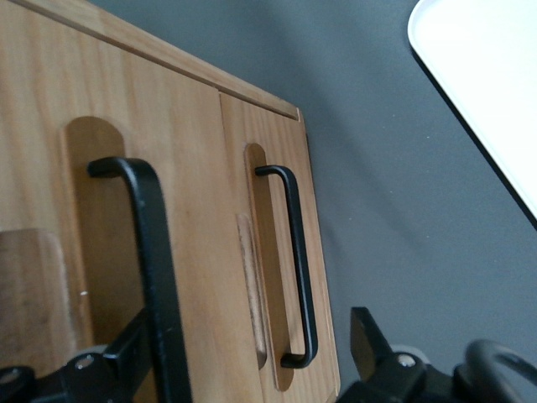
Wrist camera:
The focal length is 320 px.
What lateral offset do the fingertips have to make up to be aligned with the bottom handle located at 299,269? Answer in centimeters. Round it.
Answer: right: 3cm
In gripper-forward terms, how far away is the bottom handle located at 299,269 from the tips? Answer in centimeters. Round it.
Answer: around 11cm
